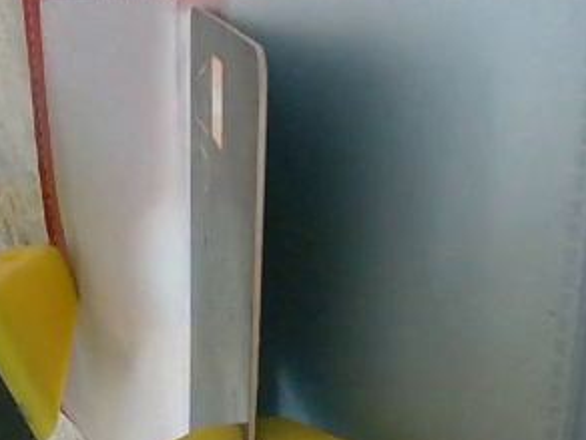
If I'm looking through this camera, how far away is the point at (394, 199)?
0.093 meters.

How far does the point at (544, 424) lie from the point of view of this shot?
0.083 meters.

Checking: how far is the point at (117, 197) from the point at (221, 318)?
0.052 meters.

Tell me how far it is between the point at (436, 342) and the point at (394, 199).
0.017 meters.

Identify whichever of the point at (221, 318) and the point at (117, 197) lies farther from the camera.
The point at (117, 197).

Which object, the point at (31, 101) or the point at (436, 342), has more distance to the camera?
The point at (31, 101).

